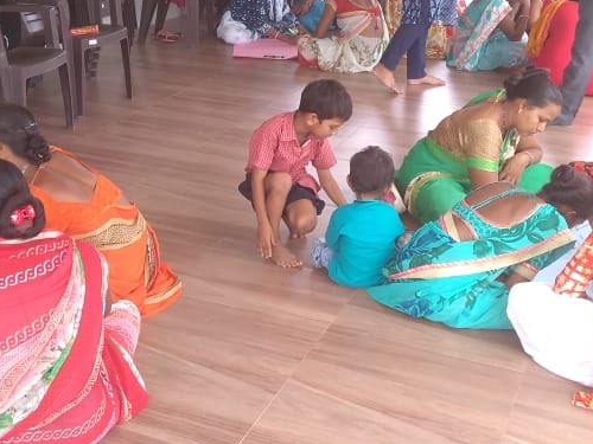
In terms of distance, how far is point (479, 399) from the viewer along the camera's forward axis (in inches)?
103

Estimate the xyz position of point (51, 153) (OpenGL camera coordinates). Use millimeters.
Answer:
(-725, 204, -2708)

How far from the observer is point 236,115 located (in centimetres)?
510

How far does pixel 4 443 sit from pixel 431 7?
4.20 m

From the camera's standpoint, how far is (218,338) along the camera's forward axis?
2857 mm

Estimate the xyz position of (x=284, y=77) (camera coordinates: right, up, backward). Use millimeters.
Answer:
(-82, 948, -5987)

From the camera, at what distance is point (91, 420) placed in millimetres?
2313

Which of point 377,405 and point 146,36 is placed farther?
point 146,36

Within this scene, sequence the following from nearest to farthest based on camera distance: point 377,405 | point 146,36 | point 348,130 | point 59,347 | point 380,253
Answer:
point 59,347, point 377,405, point 380,253, point 348,130, point 146,36

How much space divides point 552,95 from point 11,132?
70.1 inches

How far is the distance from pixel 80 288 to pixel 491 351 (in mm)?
1316

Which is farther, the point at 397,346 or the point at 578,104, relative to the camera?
the point at 578,104

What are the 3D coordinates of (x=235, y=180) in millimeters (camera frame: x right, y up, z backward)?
(-275, 189, -4146)

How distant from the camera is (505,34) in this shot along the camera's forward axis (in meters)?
6.19

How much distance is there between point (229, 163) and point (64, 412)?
2208mm

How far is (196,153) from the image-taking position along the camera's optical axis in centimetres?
447

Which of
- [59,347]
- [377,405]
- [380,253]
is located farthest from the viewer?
[380,253]

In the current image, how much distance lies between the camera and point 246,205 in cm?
388

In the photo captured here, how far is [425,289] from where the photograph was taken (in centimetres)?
293

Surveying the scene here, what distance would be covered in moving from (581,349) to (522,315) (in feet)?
0.62

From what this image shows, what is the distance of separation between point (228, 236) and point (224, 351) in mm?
846

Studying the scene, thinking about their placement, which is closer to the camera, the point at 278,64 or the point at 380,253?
the point at 380,253

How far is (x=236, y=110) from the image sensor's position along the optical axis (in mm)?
5195
